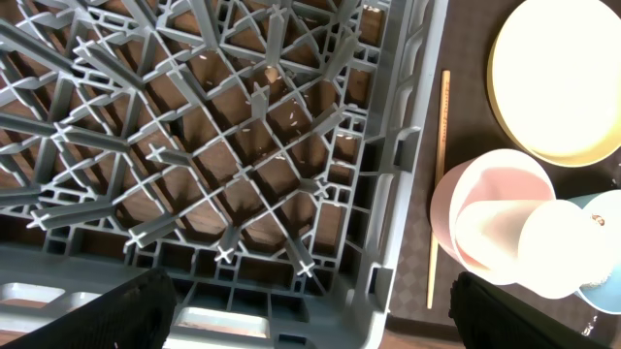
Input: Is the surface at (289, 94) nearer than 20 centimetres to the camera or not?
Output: no
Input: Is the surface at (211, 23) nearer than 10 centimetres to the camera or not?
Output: no
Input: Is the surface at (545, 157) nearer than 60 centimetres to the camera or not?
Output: yes
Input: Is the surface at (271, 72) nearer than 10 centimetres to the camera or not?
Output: no
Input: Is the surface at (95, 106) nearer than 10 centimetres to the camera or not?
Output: no
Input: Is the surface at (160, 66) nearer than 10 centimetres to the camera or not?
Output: no
